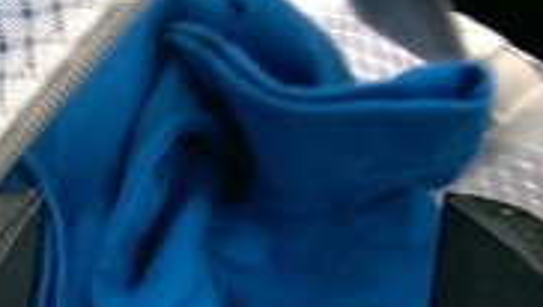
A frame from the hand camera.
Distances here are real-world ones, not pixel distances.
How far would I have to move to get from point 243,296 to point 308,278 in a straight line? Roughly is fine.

2 centimeters.

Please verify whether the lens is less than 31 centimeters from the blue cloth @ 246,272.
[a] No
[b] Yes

[b]

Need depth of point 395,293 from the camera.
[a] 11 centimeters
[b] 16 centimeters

[b]

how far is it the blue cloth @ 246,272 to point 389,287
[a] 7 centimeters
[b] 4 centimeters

[b]

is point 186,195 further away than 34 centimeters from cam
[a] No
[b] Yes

[a]

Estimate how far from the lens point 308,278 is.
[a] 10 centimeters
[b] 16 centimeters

[b]

